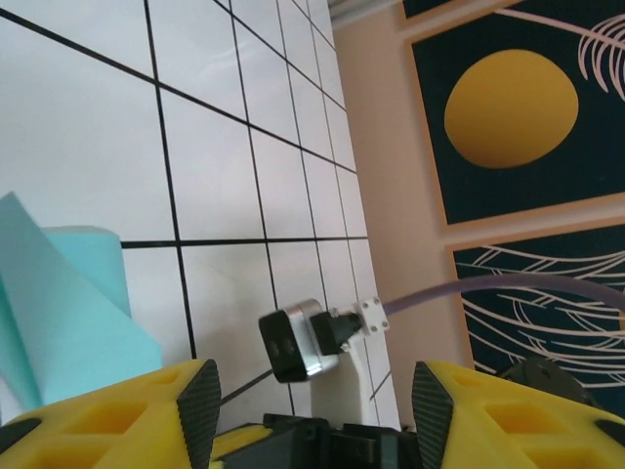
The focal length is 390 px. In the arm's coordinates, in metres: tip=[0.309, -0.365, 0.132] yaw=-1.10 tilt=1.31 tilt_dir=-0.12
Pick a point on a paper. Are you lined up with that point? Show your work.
Paper: at (59, 313)
Where the gripper would land if lowered vertically: (17, 393)
Gap right in the image ≈ 0.005 m
Gap up in the image ≈ 0.031 m
Image right, in the arm's axes = (cos(yaw), sin(yaw)) = (cos(-1.10), sin(-1.10)) = (0.454, -0.891)
Image up, in the arm's axes = (-sin(yaw), cos(yaw)) = (0.891, 0.454)
Move = gap right × image right + gap up × image up = 0.005 × (0.454, -0.891) + 0.031 × (0.891, 0.454) = (0.030, 0.010) m
Target = tip + move = (0.309, -0.365) + (0.030, 0.010) = (0.339, -0.355) m
Length of the move = √(0.030² + 0.010²) = 0.032 m
Lined up (within 0.02 m)? 0.032 ≥ 0.02, so no
